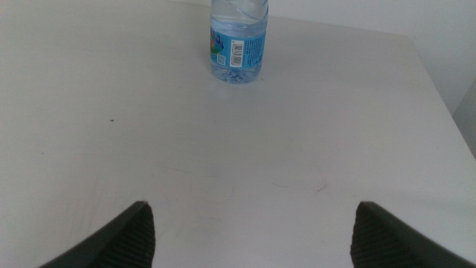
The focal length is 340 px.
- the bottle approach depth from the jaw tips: 0.281 m.
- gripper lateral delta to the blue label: 0.011 m left.
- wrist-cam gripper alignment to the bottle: 0.007 m left, 0.061 m up.
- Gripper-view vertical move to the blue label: Up.
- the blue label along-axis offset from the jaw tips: 0.279 m.
